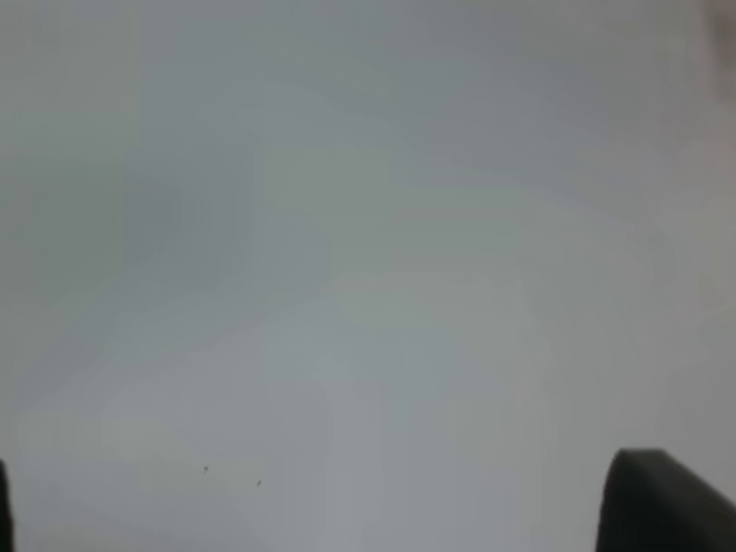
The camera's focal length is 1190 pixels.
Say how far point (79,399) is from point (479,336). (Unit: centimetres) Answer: They're about 12.0 cm apart.
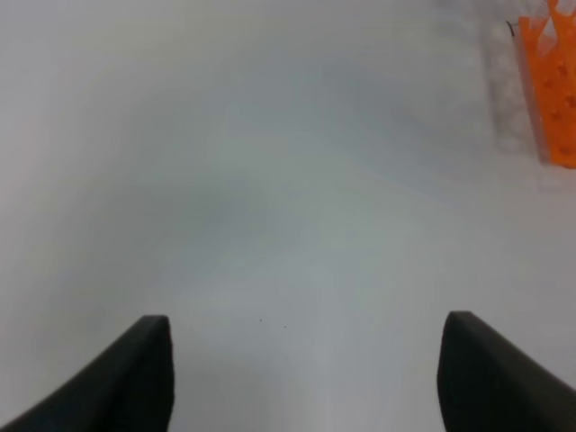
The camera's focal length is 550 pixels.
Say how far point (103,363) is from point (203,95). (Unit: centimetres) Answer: They're about 32.2 cm apart.
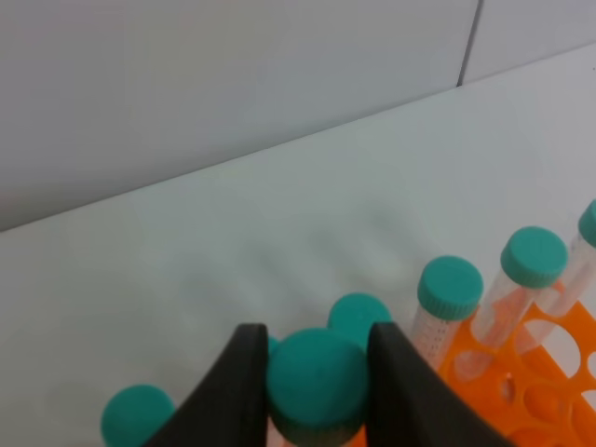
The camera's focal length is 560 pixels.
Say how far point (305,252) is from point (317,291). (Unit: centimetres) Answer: They're about 3.3 cm apart.
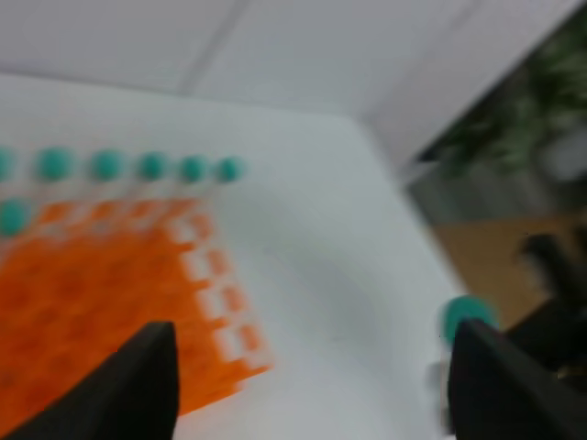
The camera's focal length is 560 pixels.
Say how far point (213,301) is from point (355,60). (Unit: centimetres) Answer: They're about 41.3 cm apart.
